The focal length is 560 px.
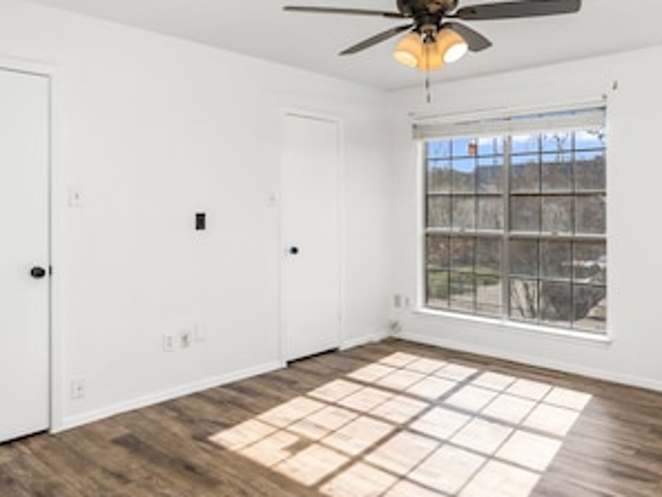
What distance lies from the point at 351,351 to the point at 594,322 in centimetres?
215

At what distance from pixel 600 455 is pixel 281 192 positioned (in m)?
3.04

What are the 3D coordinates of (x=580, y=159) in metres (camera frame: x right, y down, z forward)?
(2.09, -0.75, 4.41)

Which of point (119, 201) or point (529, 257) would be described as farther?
point (529, 257)

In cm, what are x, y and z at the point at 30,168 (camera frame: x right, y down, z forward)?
(-173, -49, 345)

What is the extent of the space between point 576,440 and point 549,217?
81.4 inches

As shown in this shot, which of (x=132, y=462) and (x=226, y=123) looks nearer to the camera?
(x=132, y=462)

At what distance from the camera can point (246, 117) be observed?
4483 millimetres

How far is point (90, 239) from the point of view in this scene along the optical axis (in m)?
3.73

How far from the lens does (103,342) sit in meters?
3.82

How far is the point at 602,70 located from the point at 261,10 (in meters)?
2.64

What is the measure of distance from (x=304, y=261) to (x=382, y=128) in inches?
65.1

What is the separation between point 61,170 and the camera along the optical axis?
3563 mm

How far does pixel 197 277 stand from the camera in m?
4.26

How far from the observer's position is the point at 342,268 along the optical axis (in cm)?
529

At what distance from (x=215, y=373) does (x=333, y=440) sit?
1.36 meters

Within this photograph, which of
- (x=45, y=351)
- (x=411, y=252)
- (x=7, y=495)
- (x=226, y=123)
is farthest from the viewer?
(x=411, y=252)

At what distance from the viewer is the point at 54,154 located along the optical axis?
3.53 meters

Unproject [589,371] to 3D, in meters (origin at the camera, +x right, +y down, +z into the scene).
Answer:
(2.08, 0.96, 4.36)

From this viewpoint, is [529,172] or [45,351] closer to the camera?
[45,351]

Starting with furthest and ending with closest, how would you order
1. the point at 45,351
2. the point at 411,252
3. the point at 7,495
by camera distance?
the point at 411,252, the point at 45,351, the point at 7,495

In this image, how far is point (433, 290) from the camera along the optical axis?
220 inches

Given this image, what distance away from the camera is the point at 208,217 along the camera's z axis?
14.2ft
